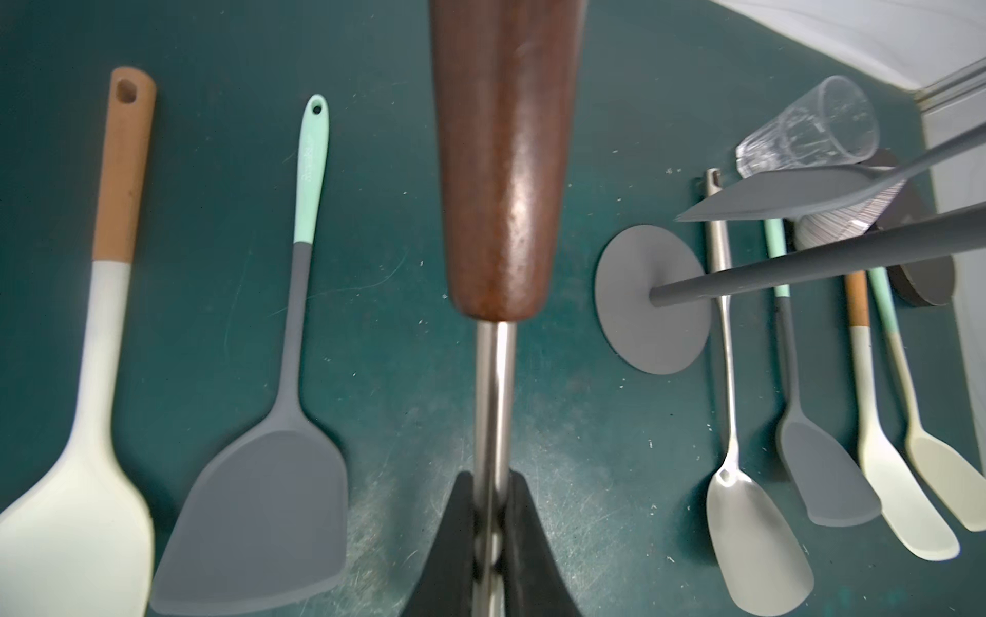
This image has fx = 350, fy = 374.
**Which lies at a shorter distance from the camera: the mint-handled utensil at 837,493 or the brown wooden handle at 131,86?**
The brown wooden handle

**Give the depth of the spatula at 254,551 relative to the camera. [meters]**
0.213 m

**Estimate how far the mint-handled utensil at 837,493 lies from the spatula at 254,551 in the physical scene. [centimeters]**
49.0 cm

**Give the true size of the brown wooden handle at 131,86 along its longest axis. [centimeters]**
12.2 cm

